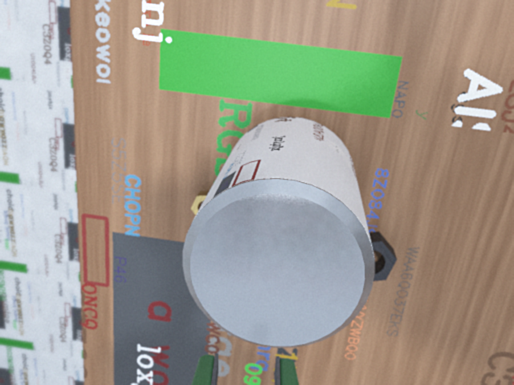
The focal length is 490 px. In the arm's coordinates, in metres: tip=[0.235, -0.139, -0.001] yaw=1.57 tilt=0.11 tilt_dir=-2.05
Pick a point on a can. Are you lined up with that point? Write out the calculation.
Can: at (282, 238)
Spot straight below the gripper: (263, 279)
Error right in the image ≈ 0.006 m
Error up in the image ≈ 0.018 m
Image right, in the arm's axes = (cos(yaw), sin(yaw)) = (cos(1.57), sin(1.57)) = (0.001, 1.000)
Image up, in the arm's axes = (-sin(yaw), cos(yaw)) = (-1.000, 0.001)
Move = error right × image right + error up × image up = 0.006 × (0.001, 1.000) + 0.018 × (-1.000, 0.001) = (-0.018, 0.006) m
New position = tip + move = (0.235, -0.139) + (-0.018, 0.006) = (0.217, -0.133) m
Length of the move = √((-0.018)² + 0.006²) = 0.019 m
Lined up (within 0.02 m)? 0.019 < 0.02, so yes
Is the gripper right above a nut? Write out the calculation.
Nut: at (384, 260)
Spot straight below the gripper: (263, 279)
Error right in the image ≈ 0.063 m
Error up in the image ≈ -0.041 m, after correcting for the viewing angle (in raw pixels, the point is above the landing spot)
Image right, in the arm's axes = (cos(yaw), sin(yaw)) = (cos(1.57), sin(1.57)) = (0.001, 1.000)
Image up, in the arm's axes = (-sin(yaw), cos(yaw)) = (-1.000, 0.001)
Move = error right × image right + error up × image up = 0.063 × (0.001, 1.000) + (-0.041) × (-1.000, 0.001) = (0.041, 0.063) m
New position = tip + move = (0.235, -0.139) + (0.041, 0.063) = (0.276, -0.076) m
Length of the move = √(0.041² + 0.063²) = 0.075 m
Lined up (within 0.02 m)? 0.075 ≥ 0.02, so no
